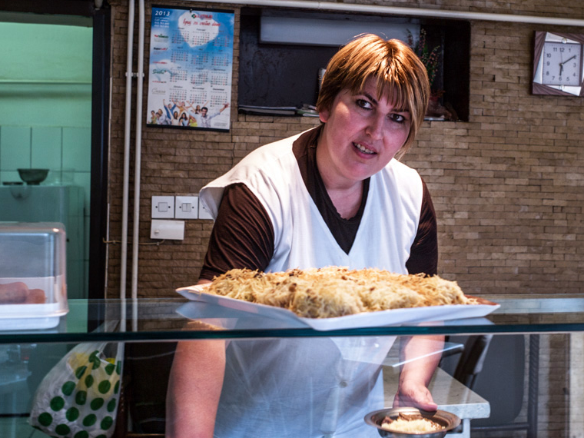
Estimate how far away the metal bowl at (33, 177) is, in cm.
488.9
